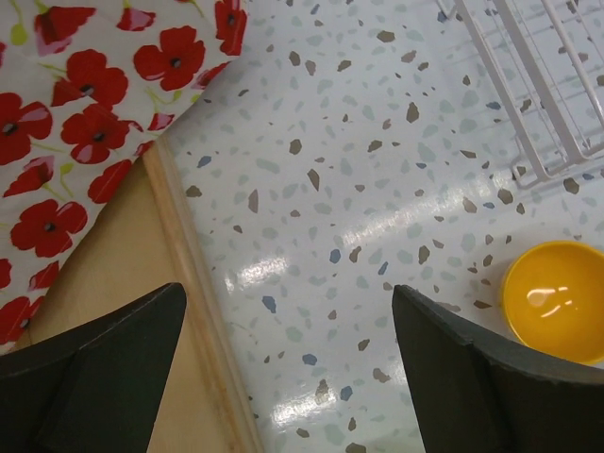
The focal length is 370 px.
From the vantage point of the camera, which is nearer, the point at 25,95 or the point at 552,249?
the point at 25,95

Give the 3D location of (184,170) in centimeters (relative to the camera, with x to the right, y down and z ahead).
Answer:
(-14.8, -7.1, 43.9)

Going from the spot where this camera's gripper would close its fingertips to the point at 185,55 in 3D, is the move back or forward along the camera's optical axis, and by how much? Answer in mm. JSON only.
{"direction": "forward", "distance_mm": 170}

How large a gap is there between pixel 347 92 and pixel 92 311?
390mm

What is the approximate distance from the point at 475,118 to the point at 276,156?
0.232 m

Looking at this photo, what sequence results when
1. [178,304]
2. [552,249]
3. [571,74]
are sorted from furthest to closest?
[571,74] → [552,249] → [178,304]

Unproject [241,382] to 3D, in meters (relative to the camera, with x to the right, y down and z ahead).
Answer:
(-0.071, 0.163, 0.389)

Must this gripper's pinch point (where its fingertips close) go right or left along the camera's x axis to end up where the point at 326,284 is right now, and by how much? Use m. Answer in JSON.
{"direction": "right", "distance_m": 0.028}

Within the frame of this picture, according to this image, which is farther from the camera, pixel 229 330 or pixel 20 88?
pixel 229 330

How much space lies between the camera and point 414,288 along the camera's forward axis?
1.300ft

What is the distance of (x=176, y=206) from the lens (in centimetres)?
38.9

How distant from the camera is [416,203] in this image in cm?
40.9

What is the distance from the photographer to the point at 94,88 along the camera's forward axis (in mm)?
304

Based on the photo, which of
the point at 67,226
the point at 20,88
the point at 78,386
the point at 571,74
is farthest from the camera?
the point at 571,74

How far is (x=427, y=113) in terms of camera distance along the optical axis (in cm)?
42.2

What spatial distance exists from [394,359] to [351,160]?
0.729 ft

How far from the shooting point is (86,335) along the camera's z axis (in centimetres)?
8.9

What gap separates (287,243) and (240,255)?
5.5cm

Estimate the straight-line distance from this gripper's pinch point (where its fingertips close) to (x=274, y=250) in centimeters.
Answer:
26.9

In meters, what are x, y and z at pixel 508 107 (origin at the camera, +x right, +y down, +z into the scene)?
(0.213, -0.130, 0.388)

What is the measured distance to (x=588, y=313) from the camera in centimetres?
35.0

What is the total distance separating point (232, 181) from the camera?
0.431m

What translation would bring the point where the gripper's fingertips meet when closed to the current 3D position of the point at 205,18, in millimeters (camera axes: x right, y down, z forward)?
(-77, -199, 154)

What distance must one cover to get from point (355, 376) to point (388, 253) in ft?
0.444

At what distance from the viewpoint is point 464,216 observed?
402 mm

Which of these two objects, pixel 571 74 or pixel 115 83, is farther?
pixel 571 74

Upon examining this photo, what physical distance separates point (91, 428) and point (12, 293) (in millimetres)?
360
